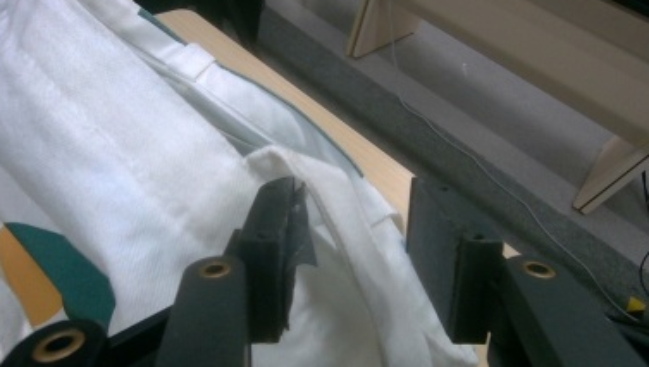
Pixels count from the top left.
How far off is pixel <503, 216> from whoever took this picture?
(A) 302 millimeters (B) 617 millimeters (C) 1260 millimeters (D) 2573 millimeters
C
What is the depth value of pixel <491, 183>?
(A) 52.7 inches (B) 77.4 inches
A
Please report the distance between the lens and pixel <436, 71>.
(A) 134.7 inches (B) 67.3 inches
B
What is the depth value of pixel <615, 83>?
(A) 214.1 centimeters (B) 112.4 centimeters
B
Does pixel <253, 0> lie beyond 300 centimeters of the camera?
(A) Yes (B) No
B
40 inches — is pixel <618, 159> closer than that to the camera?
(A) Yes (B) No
B
